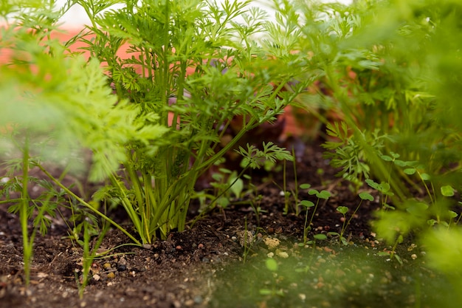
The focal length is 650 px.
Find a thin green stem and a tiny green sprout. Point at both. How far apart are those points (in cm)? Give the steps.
Thin green stem: at (87, 204), depth ≈ 54.3 cm
Tiny green sprout: at (311, 204), depth ≈ 58.9 cm
Difference across the image ≈ 19.2 cm
Depth difference = 58.9 − 54.3 = 4.6 cm
Straight-line distance = √(difference across the image² + depth difference²) = √(19.2² + 4.6²) = 19.7 cm
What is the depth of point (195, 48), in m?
0.504
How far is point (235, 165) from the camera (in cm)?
77.3
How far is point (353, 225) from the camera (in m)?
0.624
